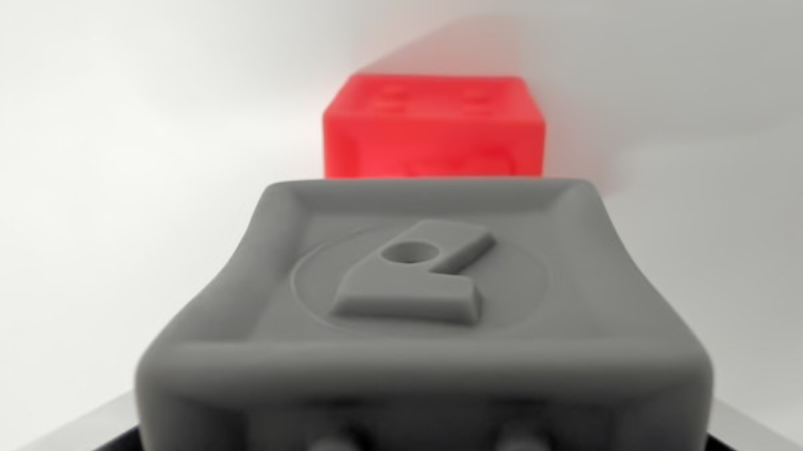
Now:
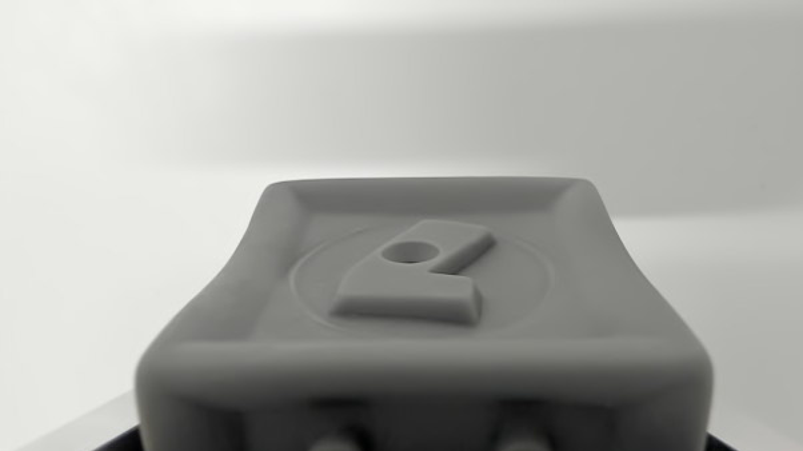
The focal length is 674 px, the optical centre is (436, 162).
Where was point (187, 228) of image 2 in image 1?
out of view
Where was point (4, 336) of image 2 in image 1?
out of view
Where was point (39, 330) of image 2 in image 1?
out of view
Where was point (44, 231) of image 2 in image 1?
out of view
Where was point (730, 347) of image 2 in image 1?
out of view
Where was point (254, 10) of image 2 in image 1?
out of view
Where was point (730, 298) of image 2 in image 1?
out of view
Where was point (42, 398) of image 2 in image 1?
out of view
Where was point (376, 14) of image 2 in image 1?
out of view
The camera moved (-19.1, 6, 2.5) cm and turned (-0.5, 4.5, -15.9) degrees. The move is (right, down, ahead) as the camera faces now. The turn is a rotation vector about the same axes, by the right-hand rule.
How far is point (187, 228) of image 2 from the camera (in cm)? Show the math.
In image 1: out of view, so can't triangulate
Estimated depth ≈ 22.1 cm
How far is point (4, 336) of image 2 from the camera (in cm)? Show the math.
In image 1: out of view, so can't triangulate
Estimated depth ≈ 23.4 cm
